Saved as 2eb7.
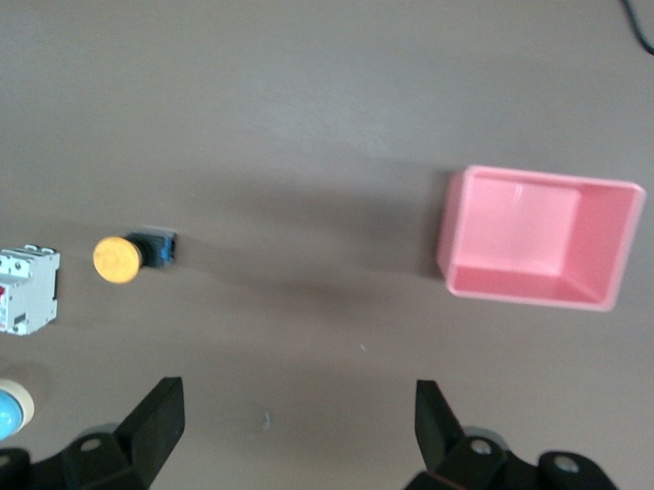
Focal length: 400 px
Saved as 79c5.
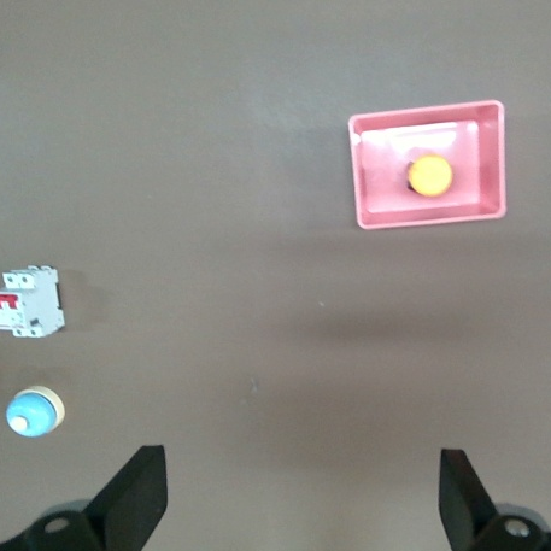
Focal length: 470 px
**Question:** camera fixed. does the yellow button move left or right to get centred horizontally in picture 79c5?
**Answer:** left

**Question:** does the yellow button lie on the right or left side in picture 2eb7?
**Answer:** left

